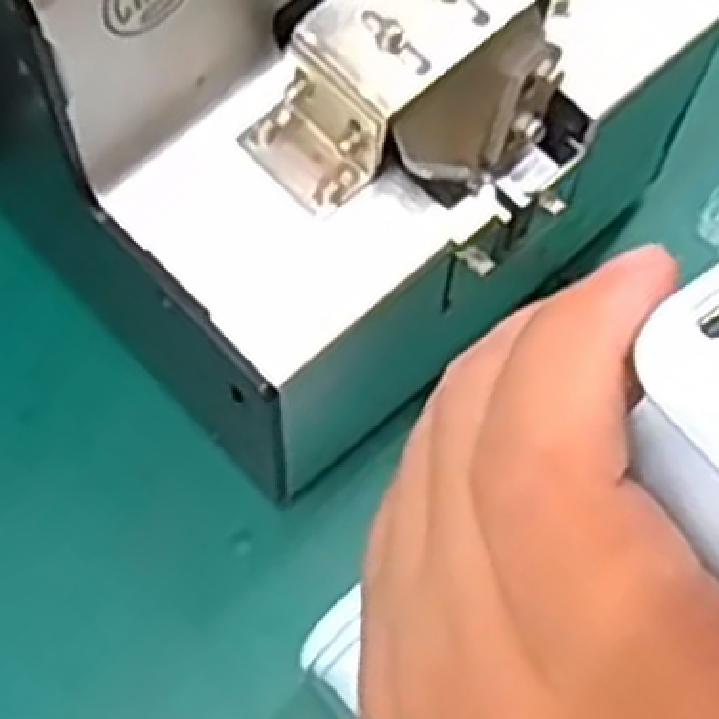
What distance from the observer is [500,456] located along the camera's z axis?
181mm

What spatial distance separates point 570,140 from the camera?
285 mm

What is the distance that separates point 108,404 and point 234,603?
0.059 m

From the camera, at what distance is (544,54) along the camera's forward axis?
0.891 feet

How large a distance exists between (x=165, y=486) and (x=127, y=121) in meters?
0.097

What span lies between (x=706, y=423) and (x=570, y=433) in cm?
1.6

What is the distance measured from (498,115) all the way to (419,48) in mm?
26

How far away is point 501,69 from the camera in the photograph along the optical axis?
27.1 centimetres

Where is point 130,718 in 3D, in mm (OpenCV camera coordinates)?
(-53, 83, 310)

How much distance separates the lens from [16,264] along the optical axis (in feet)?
1.125

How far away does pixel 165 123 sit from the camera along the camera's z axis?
26.9 cm

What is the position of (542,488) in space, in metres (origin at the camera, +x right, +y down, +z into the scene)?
(0.022, 0.016, 0.175)

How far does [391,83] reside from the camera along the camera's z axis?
0.253 m

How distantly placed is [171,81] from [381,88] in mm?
43

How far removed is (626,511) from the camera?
176 mm

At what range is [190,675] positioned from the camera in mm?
312

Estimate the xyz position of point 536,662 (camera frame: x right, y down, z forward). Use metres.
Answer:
(0.023, 0.040, 0.183)
